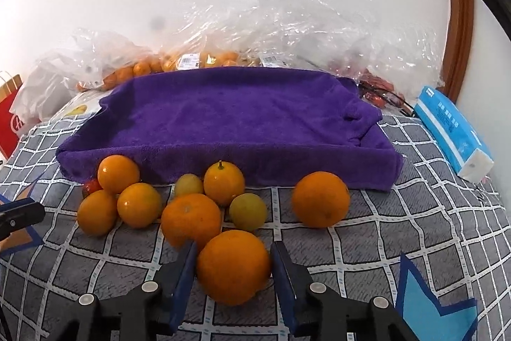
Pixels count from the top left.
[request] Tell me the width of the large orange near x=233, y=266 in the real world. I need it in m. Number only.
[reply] 0.036
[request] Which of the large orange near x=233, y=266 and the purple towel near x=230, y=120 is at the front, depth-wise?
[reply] large orange
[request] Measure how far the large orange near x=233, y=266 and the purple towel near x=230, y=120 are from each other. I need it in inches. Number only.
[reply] 7.4
